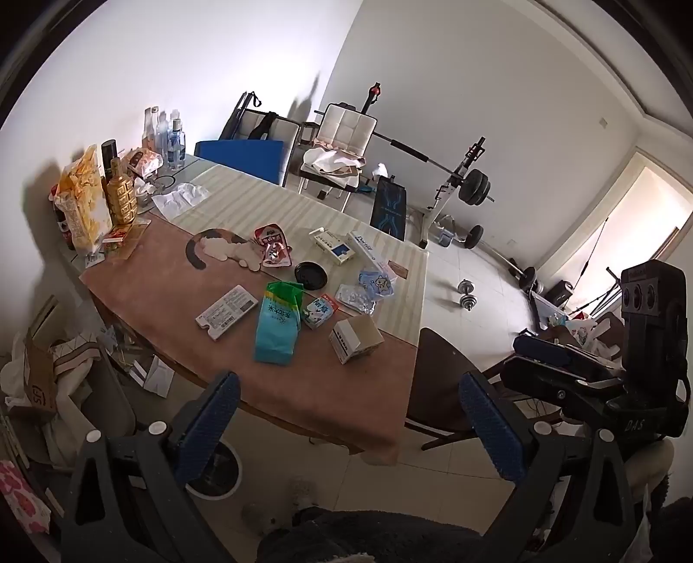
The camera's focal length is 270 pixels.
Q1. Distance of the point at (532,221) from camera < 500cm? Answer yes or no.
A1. Yes

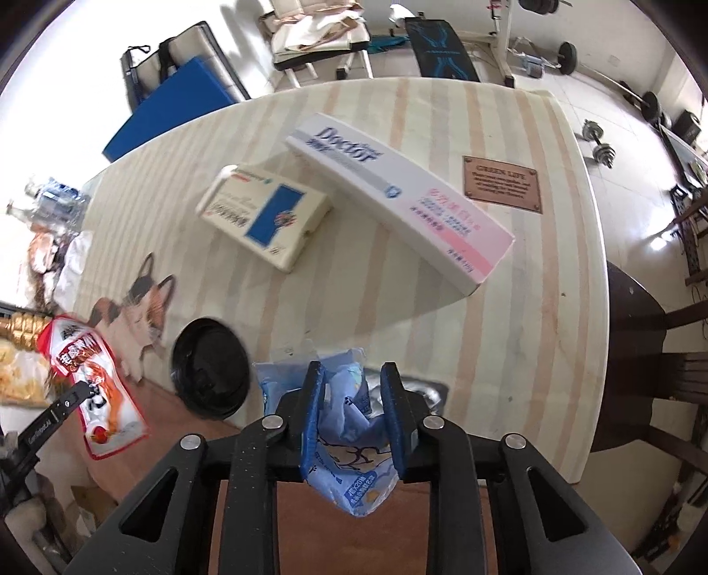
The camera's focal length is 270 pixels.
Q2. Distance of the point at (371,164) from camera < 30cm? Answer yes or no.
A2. Yes

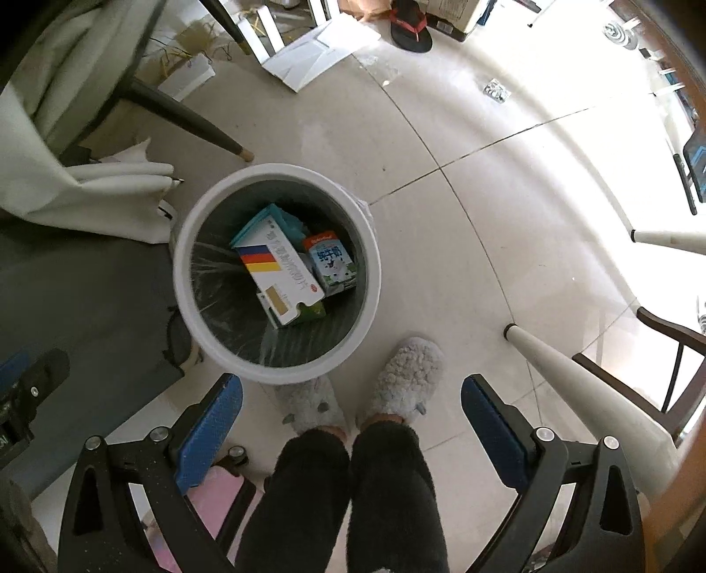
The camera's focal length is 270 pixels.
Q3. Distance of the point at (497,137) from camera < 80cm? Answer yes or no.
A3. Yes

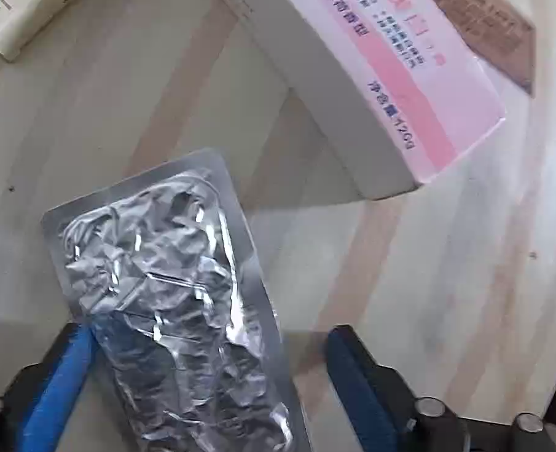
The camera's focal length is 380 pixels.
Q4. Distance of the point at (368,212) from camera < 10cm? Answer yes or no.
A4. No

